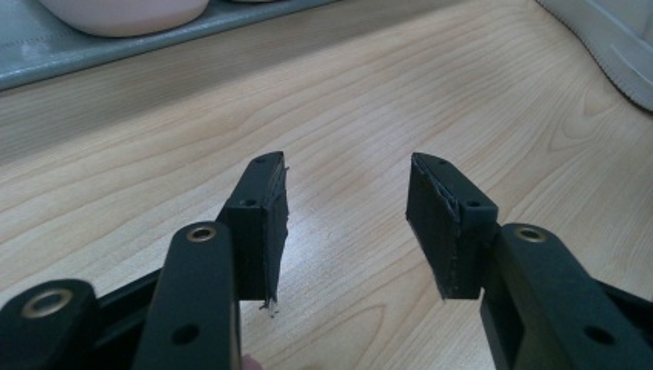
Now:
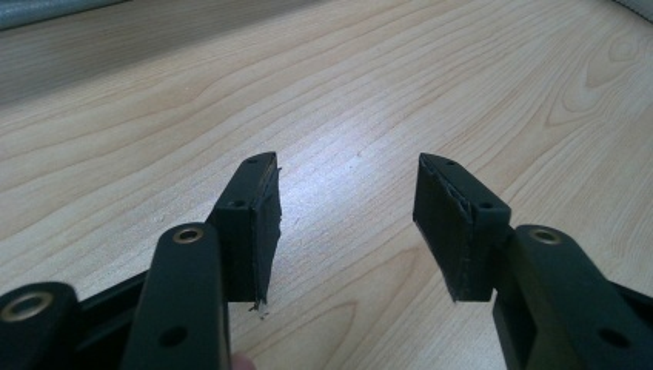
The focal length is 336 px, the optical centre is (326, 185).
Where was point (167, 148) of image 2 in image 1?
[217, 169]
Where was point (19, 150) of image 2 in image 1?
[96, 169]
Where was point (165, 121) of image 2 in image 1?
[215, 145]
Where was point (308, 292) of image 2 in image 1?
[342, 295]
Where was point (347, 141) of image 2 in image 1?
[371, 163]
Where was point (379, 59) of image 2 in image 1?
[396, 91]
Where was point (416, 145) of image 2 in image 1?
hidden
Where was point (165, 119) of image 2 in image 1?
[215, 144]
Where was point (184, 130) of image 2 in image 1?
[231, 153]
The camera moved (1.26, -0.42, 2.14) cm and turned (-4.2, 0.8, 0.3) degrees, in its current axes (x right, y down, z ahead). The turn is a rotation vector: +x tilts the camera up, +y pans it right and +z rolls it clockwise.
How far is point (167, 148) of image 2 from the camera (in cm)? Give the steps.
In image 1: (217, 169)
Lens distortion: small
With the camera's turn undone = (217, 169) rotated by (4.2, -0.8, -0.3) degrees = (211, 145)
Disparity in x = 211 − 167 = 44 px
Pixels from centre = 211 − 326 = -115 px
Depth = (focal length × move right − pixels from centre × move ahead) ÷ disparity = (336 × 1.26 − (-115) × 2.14) ÷ 44 = (423.36 − (-246.1)) ÷ 44 = 669.46 ÷ 44 = 15.2 cm
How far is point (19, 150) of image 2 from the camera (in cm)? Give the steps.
In image 1: (96, 169)
Lens distortion: small
With the camera's turn undone = (96, 169) rotated by (4.2, -0.8, -0.3) degrees = (87, 145)
Disparity in x = 87 − 19 = 68 px
Pixels from centre = 87 − 326 = -239 px
Depth = (focal length × move right − pixels from centre × move ahead) ÷ disparity = (336 × 1.26 − (-239) × 2.14) ÷ 68 = (423.36 − (-511.46)) ÷ 68 = 934.82 ÷ 68 = 13.7 cm
